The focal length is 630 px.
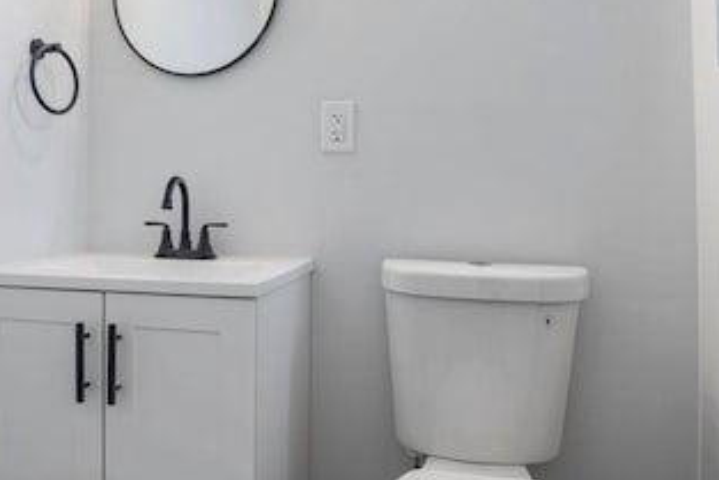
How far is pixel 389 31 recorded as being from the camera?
5.13 ft

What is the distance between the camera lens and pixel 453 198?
1.56 meters

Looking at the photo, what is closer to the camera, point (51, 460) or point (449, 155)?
point (51, 460)

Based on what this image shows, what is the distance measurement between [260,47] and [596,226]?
3.06ft

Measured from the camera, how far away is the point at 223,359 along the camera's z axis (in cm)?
116

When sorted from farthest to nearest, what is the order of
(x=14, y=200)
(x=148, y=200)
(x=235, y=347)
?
(x=148, y=200), (x=14, y=200), (x=235, y=347)

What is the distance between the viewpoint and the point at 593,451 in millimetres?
1557

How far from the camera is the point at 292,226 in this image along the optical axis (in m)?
1.60

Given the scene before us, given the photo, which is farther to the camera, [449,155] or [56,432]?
[449,155]

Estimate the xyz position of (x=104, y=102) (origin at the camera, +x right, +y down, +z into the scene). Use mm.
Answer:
(-720, -387, 1668)

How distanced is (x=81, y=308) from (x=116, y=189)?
0.57 metres

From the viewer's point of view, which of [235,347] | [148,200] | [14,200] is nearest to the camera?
[235,347]

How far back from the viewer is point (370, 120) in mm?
1572

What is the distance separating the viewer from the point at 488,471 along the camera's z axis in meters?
1.34

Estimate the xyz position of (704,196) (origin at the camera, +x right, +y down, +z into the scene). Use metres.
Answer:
(0.74, -0.10, 1.47)

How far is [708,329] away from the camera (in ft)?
4.83

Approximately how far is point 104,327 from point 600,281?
3.64 feet

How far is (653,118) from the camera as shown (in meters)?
1.51

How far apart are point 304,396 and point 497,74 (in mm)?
904

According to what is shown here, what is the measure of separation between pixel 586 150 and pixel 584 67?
0.19 metres

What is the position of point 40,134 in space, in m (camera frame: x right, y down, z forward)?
(-0.80, -0.26, 1.46)

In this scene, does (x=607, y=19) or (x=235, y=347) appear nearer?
(x=235, y=347)

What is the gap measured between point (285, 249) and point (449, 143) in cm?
49
